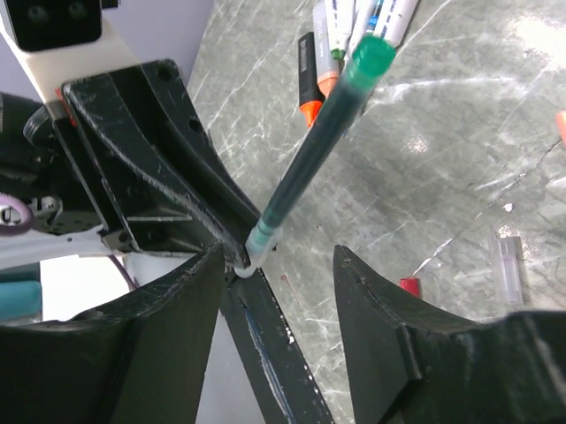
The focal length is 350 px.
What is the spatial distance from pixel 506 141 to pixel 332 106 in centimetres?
17.8

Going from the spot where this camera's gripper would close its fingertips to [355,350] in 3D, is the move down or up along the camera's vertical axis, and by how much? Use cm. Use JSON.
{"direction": "down", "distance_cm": 2.0}

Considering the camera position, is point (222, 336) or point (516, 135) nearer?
point (516, 135)

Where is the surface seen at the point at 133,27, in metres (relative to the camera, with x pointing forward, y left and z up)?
(0.538, 0.243, 0.285)

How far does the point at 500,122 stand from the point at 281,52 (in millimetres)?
261

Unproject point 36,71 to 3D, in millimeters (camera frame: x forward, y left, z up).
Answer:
(171, 126, 69)

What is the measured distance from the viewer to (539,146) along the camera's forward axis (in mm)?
202

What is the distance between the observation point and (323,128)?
0.314 feet

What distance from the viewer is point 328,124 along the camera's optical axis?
0.094m

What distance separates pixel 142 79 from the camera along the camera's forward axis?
0.607 ft

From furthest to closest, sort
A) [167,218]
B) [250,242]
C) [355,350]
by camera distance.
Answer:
[167,218]
[250,242]
[355,350]

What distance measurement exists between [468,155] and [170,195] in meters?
0.193

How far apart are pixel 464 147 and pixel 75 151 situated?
0.241 m

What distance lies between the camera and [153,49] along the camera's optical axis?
57.4 cm

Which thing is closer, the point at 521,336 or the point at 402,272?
the point at 521,336

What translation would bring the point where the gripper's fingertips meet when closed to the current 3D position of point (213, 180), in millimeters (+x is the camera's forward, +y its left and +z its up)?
(31, 34, 34)

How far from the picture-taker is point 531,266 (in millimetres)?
206

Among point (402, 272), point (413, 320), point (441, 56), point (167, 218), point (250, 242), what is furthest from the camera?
point (402, 272)

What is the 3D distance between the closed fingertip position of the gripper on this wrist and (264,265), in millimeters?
287

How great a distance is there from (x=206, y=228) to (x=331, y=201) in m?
0.186

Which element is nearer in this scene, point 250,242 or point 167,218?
point 250,242

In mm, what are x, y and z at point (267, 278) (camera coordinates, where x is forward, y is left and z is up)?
(426, 27, -84)

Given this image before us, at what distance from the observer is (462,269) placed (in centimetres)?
23.9

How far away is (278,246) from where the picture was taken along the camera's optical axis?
40.7 centimetres

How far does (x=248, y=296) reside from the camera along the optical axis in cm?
45.7

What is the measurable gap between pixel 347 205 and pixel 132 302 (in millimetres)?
256

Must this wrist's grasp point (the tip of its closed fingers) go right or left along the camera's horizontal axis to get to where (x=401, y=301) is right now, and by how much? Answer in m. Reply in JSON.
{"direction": "right", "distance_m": 0.033}
